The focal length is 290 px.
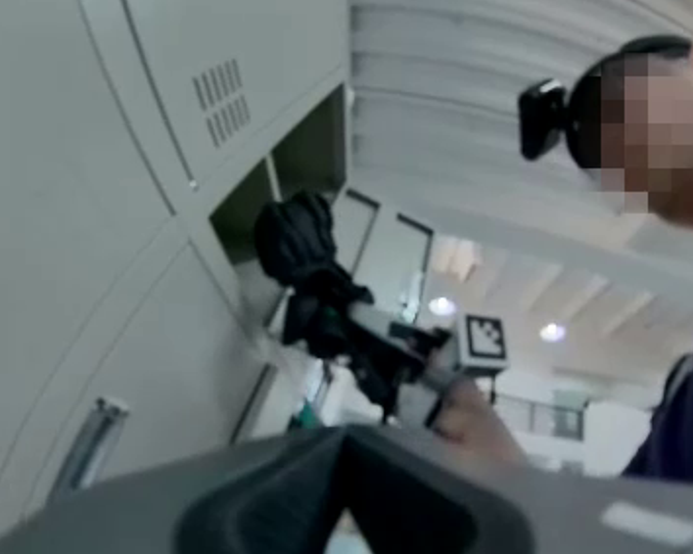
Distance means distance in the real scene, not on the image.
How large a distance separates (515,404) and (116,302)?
20.777 ft

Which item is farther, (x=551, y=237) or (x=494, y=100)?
(x=551, y=237)

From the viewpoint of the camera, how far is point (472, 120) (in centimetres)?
145.2

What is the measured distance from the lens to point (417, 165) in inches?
70.76

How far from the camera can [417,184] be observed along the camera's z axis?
6.018 feet

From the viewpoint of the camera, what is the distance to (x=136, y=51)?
5.44 inches

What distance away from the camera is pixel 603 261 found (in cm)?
157.0

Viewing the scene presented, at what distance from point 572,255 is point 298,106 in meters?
1.93

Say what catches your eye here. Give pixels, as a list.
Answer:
- umbrella [296,239]

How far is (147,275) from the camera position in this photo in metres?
0.20

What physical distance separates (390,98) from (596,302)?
3.52 meters

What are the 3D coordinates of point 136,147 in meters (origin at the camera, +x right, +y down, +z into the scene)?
(-0.143, -0.088, 0.166)

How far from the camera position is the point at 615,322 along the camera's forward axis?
9.955 ft

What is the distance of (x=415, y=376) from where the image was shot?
305 mm

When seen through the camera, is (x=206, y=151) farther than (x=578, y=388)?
No

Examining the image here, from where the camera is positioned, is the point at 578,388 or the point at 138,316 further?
the point at 578,388

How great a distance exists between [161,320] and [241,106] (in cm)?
21.7

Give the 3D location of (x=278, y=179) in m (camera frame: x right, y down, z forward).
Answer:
(-0.171, -0.249, 0.718)
